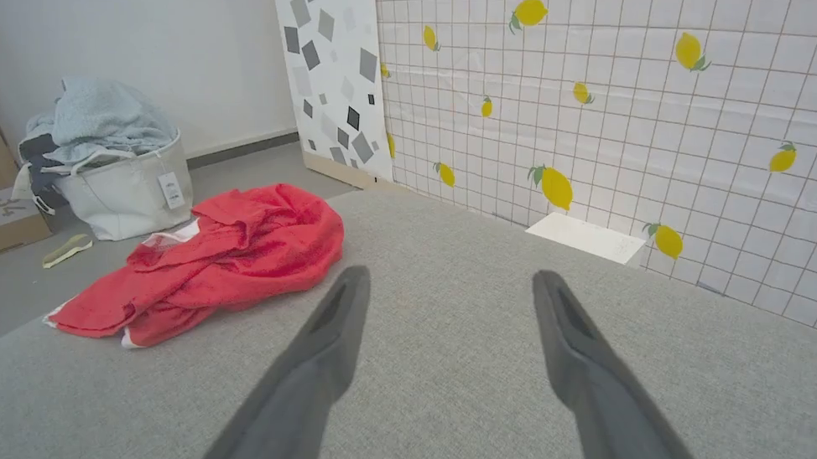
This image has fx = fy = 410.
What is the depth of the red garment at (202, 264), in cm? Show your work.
Real size ≈ 26.7 cm
Opposite edges: (48, 320), (337, 215)
Size in pixels = √((337 − 48)² + (320 − 215)²) = 307 px
Depth = focal length × real size / size in pixels = 410 × 26.7 / 307 = 35.7 cm
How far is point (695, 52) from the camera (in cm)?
67.6
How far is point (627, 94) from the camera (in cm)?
77.4
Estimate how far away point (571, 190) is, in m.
0.94
